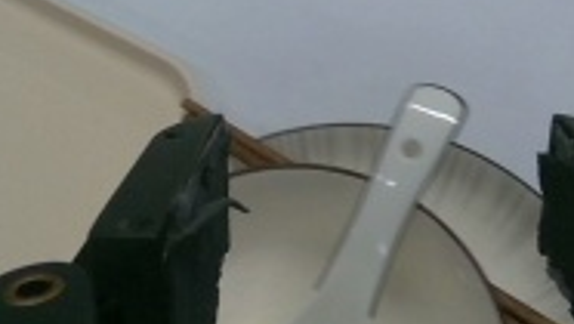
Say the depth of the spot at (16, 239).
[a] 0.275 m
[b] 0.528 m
a
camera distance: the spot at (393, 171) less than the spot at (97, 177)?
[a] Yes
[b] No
a
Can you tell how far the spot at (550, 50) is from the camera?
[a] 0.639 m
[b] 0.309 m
b
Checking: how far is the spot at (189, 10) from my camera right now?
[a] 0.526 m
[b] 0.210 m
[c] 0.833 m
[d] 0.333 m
d
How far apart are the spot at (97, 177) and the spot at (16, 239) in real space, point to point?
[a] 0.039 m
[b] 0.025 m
a
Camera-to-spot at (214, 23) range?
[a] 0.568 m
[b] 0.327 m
b
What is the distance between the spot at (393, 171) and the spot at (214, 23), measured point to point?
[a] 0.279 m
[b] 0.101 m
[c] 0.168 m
c
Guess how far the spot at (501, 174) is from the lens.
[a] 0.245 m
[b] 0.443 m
a
